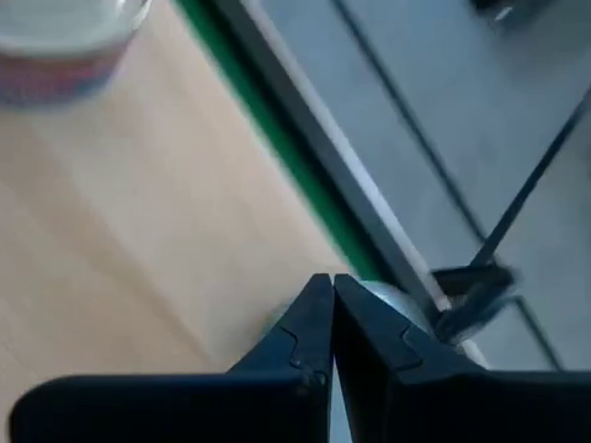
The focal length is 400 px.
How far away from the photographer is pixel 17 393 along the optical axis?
141 millimetres

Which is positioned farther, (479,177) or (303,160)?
(479,177)

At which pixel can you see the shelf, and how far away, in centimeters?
(80, 246), 16.3 centimeters

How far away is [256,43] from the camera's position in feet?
0.86

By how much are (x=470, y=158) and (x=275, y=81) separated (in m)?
1.93

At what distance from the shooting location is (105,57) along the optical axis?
152 mm

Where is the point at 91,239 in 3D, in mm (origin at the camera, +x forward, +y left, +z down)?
(166, 85, 7)

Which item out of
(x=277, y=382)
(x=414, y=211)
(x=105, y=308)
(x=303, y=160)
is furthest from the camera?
(x=414, y=211)

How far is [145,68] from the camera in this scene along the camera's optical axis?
0.19 metres

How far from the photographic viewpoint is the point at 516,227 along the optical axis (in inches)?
80.84

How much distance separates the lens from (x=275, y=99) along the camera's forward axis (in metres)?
0.27

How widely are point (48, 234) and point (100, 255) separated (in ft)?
0.07

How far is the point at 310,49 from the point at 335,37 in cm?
16.8

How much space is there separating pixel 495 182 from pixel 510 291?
192.0 centimetres

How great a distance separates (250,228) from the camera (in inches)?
8.05

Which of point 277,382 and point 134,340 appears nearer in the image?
point 277,382

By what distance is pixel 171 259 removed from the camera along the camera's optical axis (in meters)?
0.18

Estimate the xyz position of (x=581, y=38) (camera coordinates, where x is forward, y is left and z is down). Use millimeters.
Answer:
(3091, -2222, -1420)
